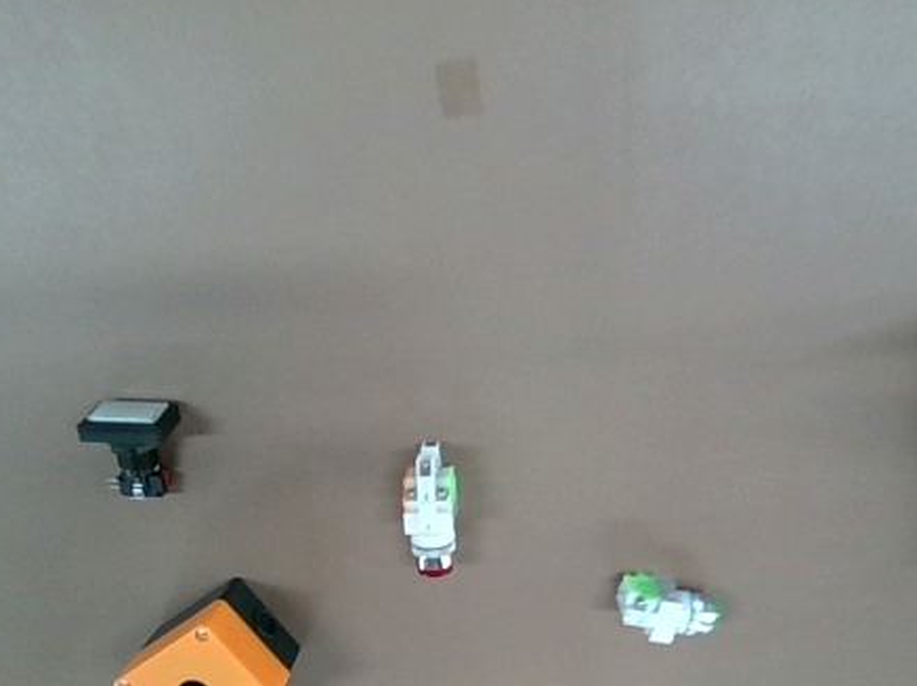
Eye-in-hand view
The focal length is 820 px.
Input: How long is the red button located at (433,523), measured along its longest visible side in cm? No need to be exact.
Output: 8
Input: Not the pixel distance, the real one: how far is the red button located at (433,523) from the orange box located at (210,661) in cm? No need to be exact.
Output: 16
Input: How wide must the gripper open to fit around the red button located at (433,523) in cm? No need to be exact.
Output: 3
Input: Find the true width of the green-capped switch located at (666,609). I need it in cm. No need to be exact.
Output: 4
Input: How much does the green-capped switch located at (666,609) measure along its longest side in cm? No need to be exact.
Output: 7
